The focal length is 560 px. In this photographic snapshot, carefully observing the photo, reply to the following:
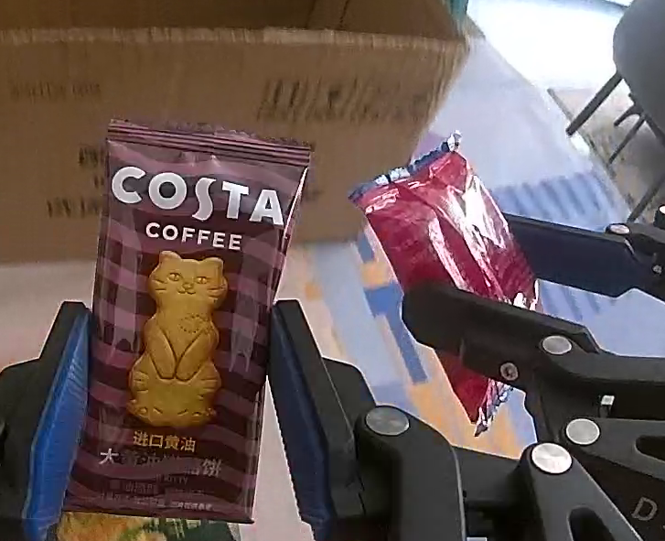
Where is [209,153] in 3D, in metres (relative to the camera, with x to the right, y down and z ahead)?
(-0.026, -0.025, 0.117)

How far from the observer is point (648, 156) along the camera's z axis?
1.99m

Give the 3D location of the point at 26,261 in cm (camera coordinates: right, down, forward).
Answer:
(-15.5, -0.1, 25.7)

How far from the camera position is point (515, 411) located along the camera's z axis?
32.0cm

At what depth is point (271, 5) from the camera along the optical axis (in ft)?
1.08

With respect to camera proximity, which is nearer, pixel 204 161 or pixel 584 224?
pixel 204 161

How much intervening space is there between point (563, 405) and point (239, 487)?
0.07 m

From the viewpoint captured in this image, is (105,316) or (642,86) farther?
(642,86)

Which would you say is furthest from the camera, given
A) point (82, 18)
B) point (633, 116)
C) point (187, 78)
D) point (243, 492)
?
point (633, 116)

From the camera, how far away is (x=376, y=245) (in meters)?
0.35

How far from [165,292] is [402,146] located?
18.0cm

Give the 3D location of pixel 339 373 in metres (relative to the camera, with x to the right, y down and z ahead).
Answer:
(0.002, 0.019, 0.102)

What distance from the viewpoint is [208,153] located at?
0.383ft

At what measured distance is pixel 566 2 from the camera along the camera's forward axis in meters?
2.67

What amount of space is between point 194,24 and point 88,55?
181mm

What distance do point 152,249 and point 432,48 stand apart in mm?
155

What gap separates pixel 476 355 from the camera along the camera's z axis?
0.469 ft

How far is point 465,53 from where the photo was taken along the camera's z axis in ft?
0.74

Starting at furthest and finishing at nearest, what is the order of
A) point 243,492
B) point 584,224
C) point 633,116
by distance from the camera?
point 633,116 > point 584,224 > point 243,492

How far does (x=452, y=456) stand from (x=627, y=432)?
5.0 centimetres

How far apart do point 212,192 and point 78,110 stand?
100 mm

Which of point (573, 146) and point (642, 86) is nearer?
point (573, 146)

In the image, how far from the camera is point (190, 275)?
0.11 metres
